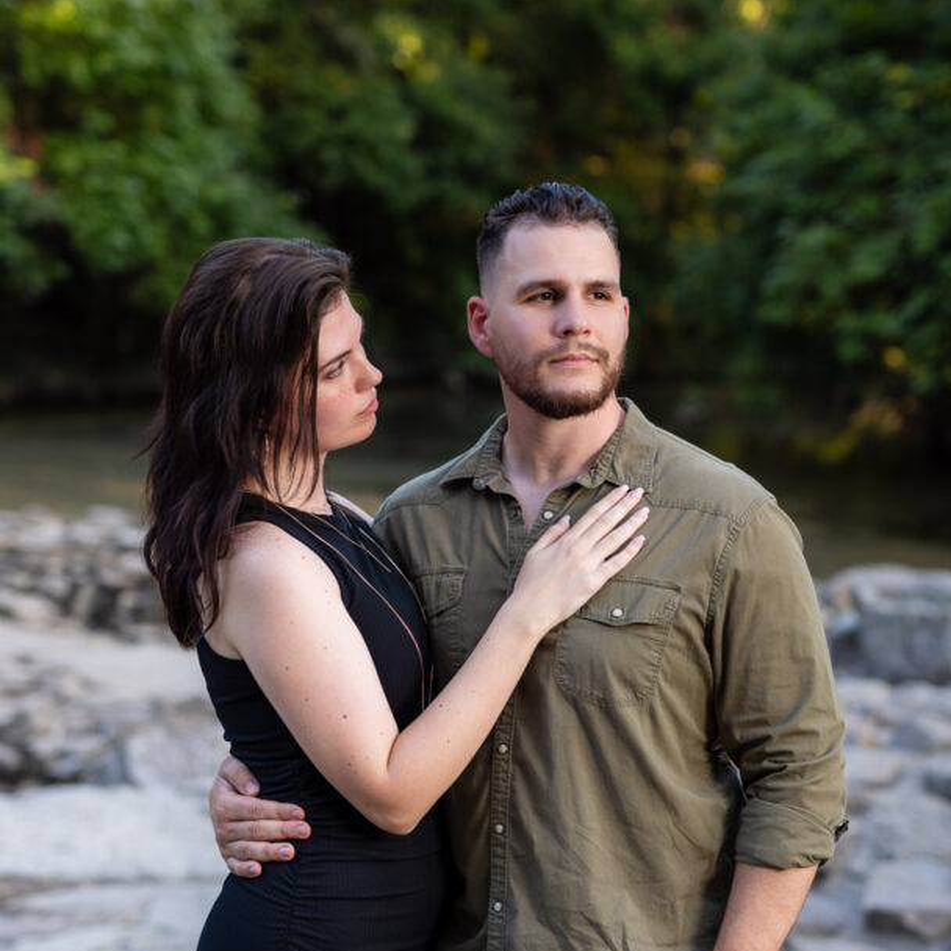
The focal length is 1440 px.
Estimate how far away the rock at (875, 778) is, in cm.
655.1
